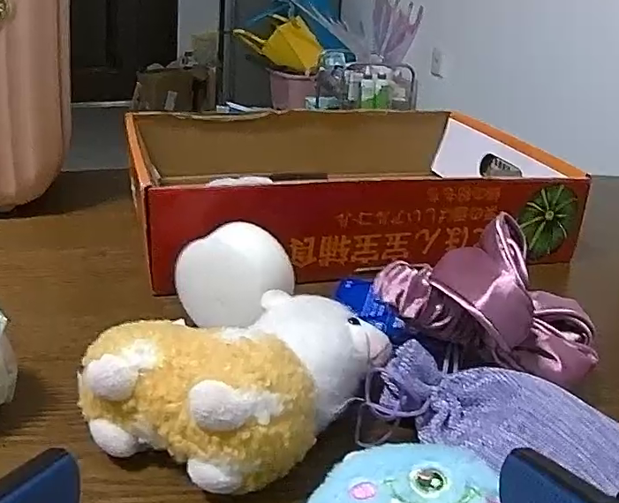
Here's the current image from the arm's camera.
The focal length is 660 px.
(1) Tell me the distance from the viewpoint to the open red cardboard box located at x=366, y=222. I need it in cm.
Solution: About 41.8 cm
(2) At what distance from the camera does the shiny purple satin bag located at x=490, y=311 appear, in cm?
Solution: About 26.1 cm
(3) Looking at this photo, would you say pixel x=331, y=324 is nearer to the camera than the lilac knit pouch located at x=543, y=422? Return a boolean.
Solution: False
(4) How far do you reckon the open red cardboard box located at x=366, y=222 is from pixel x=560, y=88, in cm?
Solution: About 108.0 cm
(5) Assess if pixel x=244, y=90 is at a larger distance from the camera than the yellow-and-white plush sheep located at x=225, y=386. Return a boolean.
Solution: True
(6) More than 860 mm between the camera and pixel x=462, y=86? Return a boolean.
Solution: True
